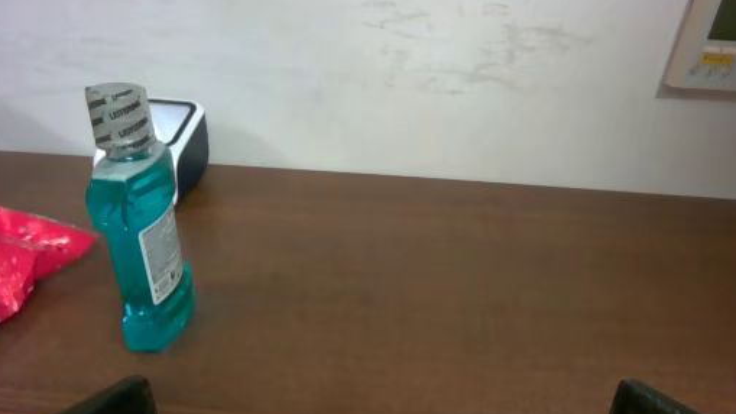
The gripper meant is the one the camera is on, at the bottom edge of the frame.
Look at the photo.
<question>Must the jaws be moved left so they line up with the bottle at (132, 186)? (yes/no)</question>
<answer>yes</answer>
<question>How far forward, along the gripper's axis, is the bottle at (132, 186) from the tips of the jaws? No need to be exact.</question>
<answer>around 185 mm</answer>
